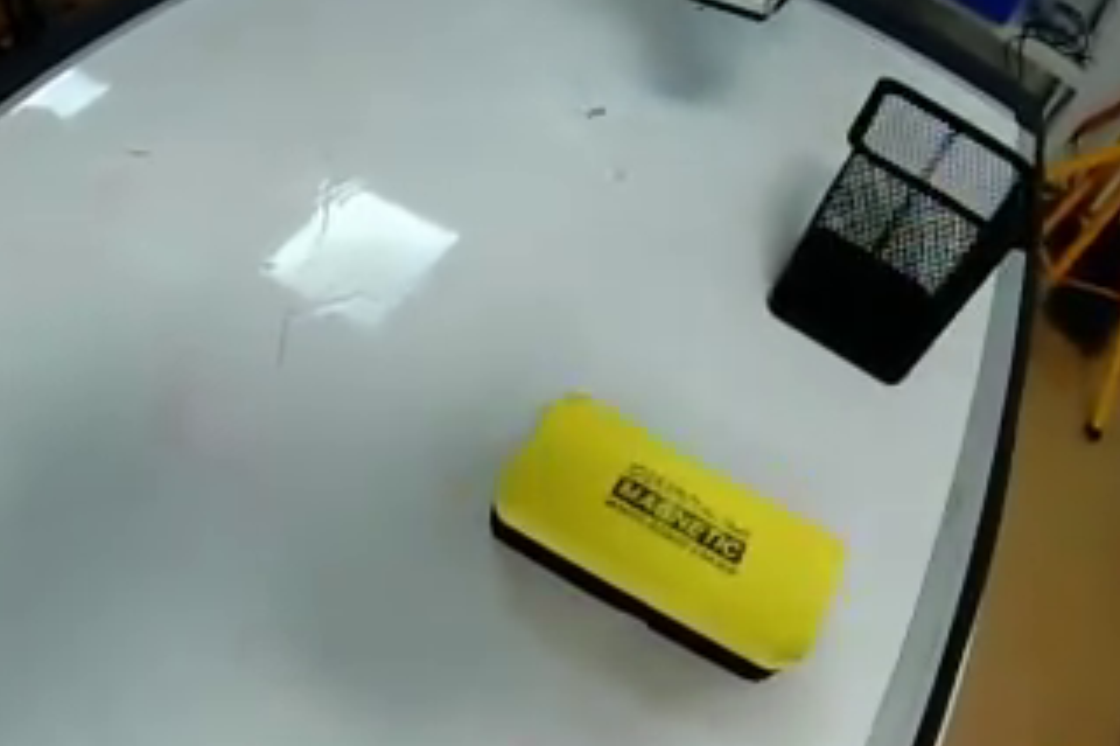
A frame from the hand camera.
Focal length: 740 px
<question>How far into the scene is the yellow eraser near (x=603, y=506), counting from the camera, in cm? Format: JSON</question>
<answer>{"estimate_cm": 22.6}</answer>
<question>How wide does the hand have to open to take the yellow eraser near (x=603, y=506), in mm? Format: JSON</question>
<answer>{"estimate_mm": 52}</answer>
